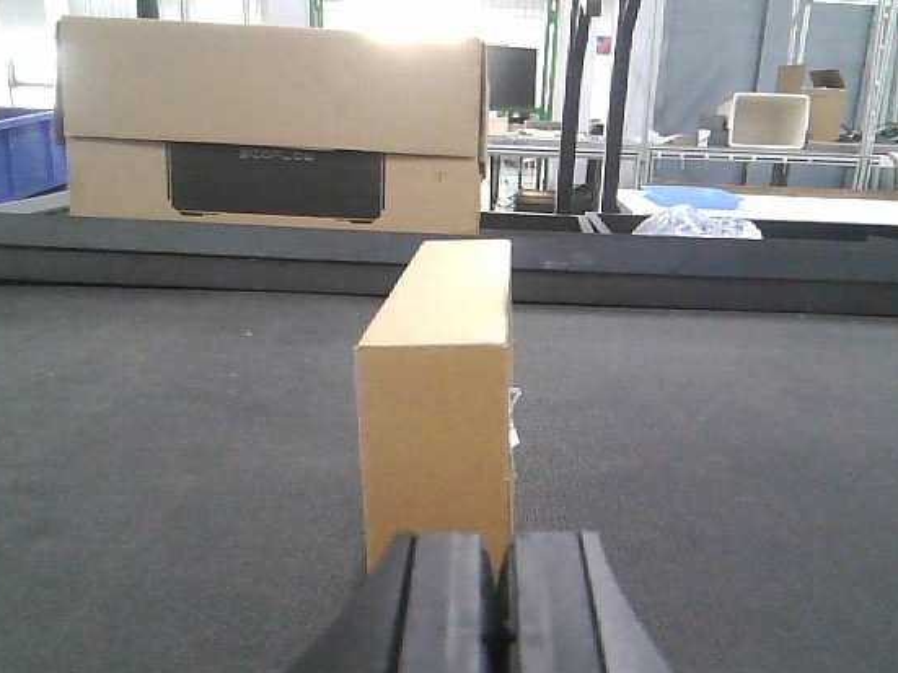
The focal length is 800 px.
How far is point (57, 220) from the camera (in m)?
0.92
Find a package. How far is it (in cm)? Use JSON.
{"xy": [437, 401], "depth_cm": 28.8}
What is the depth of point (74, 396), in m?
0.63
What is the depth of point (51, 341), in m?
0.76
